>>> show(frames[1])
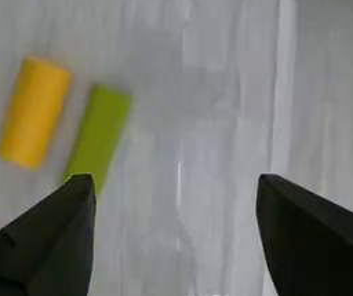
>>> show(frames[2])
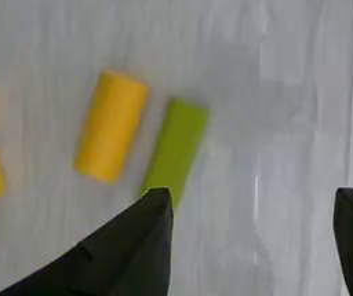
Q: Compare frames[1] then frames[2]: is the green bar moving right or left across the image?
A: Right
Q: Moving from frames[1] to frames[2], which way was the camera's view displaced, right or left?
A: Left
